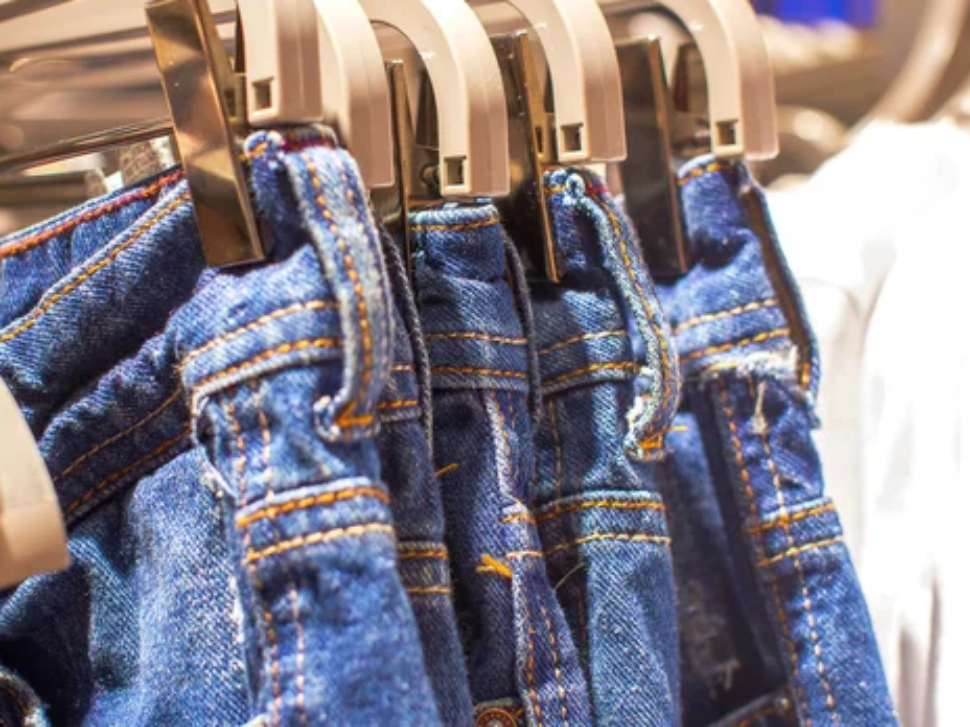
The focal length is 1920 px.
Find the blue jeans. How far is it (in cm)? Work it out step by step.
Pixel: (757, 487)
Opposite edges: (711, 161), (787, 721)
Span in pixels = √((787 − 711)² + (721 − 161)²) = 565 px
Physical span ≈ 13.2 cm
Distance = focal length × physical span ÷ span in pixels = 1920 × 13.2 ÷ 565 = 44.9 cm
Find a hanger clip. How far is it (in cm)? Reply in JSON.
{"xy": [205, 124], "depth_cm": 36.9}
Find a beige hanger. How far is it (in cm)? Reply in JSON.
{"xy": [954, 13], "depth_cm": 68.9}
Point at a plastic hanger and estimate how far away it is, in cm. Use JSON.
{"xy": [450, 78], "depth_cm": 39.7}
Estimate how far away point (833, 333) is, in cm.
49.3
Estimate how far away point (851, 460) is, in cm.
49.5
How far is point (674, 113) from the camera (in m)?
0.461
